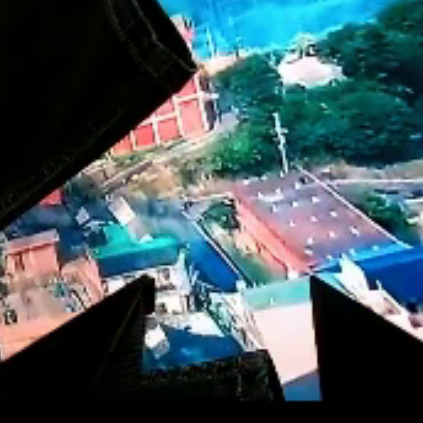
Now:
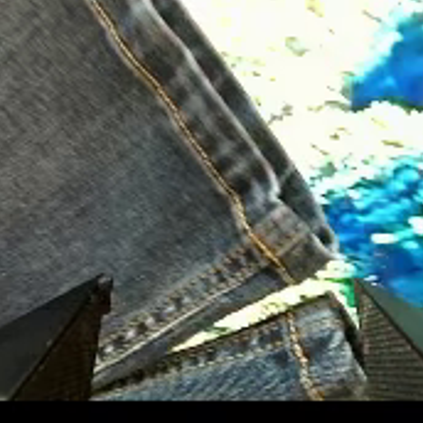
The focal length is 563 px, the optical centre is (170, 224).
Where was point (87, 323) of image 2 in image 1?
on the gripper
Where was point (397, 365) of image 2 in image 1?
on the gripper
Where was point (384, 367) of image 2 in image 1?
on the gripper
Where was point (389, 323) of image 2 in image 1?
on the gripper
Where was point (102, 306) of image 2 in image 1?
on the gripper
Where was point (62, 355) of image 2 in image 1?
on the gripper
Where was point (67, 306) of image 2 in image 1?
on the gripper
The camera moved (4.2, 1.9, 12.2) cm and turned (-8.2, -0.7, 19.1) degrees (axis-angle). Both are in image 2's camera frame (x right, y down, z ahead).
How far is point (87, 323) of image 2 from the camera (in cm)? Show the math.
Same point in image 1: it moves with the camera, so can't triangulate
Depth by eye ≈ 14.7 cm
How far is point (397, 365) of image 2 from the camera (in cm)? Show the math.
Same point in image 1: it moves with the camera, so can't triangulate
Depth by eye ≈ 13.2 cm
